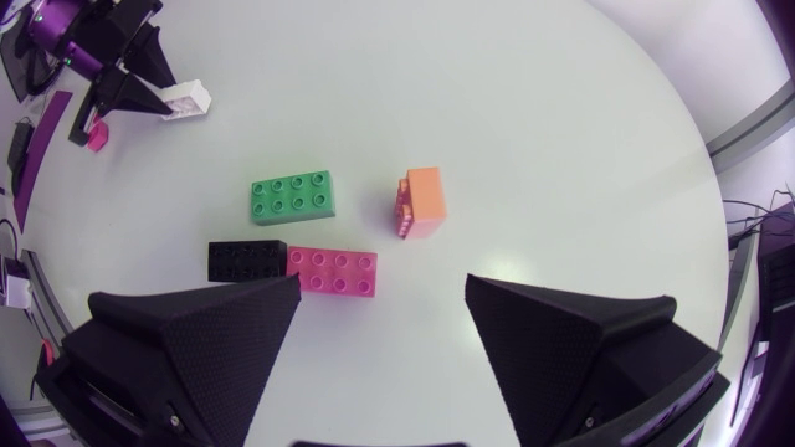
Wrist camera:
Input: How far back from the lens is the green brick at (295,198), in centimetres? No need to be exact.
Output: Approximately 20 centimetres.
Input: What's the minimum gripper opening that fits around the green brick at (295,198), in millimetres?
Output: 35 millimetres, roughly.
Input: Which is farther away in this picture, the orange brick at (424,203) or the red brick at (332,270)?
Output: The red brick is more distant.
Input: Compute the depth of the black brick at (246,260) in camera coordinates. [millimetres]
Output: The camera is 187 millimetres from the black brick at (246,260).
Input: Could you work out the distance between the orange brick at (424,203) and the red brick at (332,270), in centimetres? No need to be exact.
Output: Best guess: 8 centimetres.
